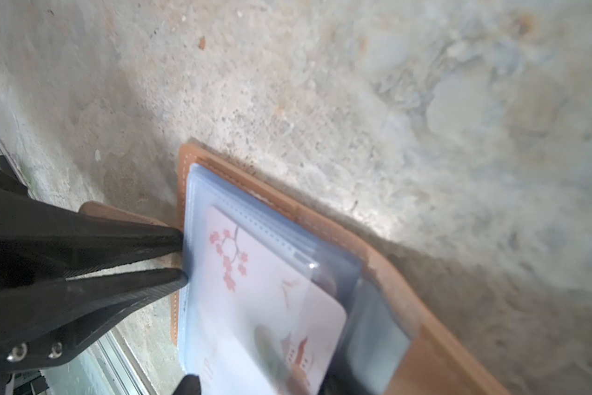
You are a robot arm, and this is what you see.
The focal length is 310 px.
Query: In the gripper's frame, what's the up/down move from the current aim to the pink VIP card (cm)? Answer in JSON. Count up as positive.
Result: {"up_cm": 0.7}
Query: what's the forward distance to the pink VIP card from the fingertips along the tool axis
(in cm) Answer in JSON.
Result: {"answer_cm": 1.8}
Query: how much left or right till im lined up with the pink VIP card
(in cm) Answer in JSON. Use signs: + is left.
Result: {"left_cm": -0.3}
